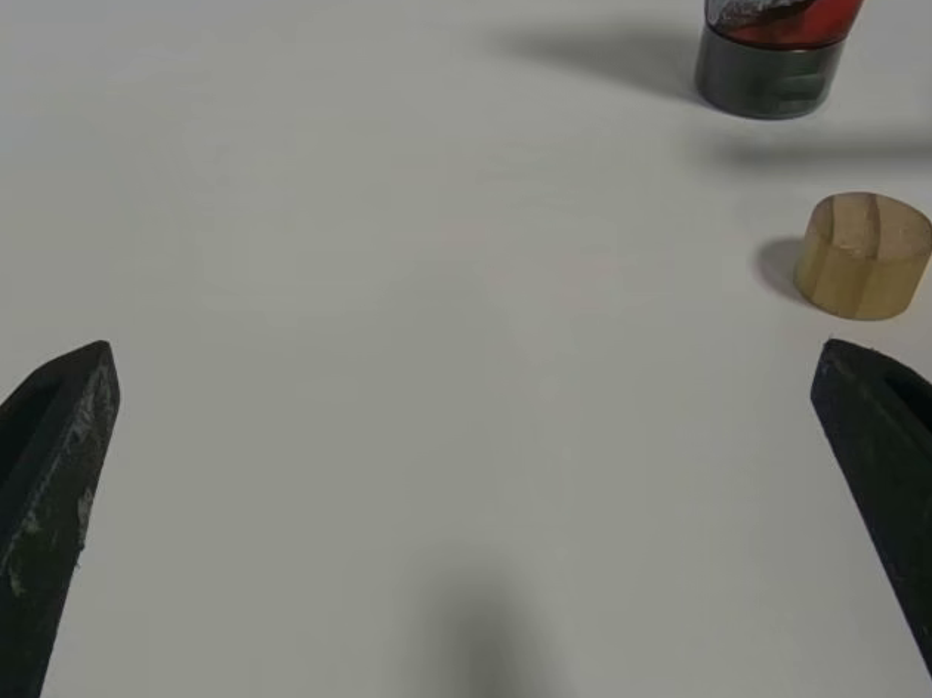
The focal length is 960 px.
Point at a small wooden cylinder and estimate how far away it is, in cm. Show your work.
Pixel: (867, 250)
Opposite edges: (844, 317), (884, 197)
Size in pixels = √((884 - 844)² + (317 - 197)²) = 126 px
Physical size ≈ 3.5 cm
Depth = focal length × physical size / size in pixels = 960 × 3.5 / 126 = 26.7 cm
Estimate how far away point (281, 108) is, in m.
0.35
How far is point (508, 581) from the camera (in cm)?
20.6
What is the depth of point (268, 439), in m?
0.24
